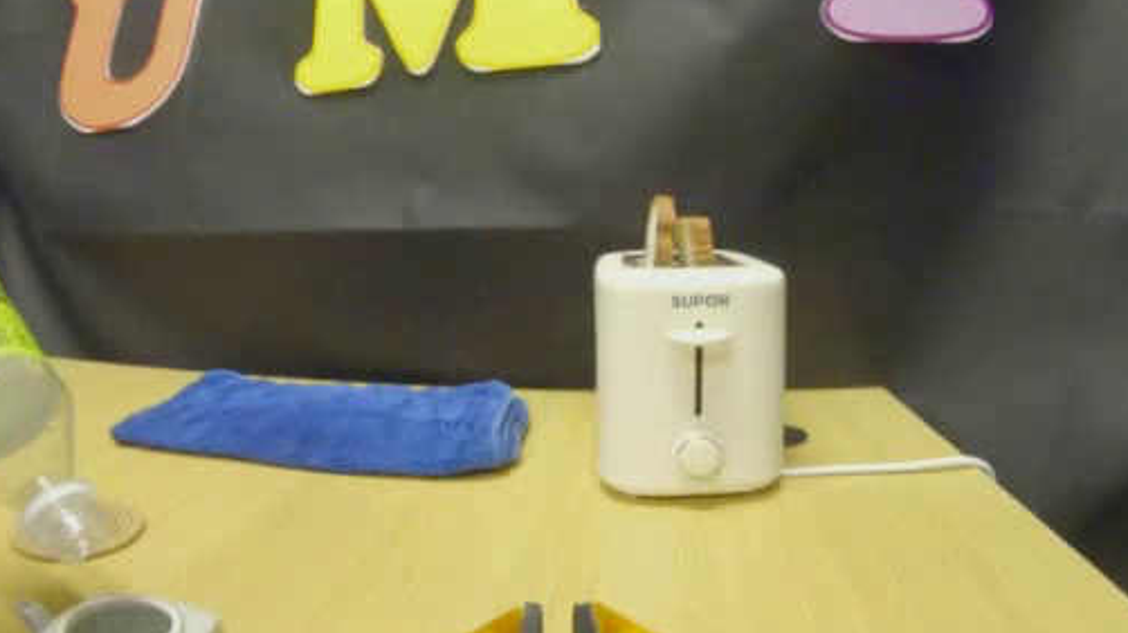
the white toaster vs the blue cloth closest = white toaster
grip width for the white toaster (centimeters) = 12.0
